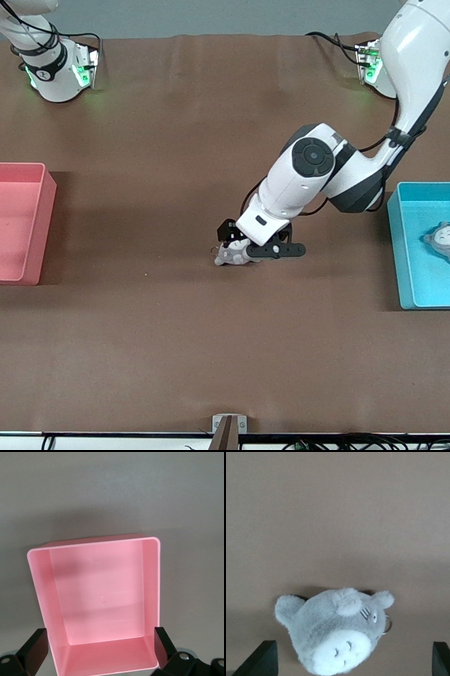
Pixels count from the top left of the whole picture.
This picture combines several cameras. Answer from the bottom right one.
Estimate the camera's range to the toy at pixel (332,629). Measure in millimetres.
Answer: 219 mm
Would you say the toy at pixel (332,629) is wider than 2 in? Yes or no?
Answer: yes
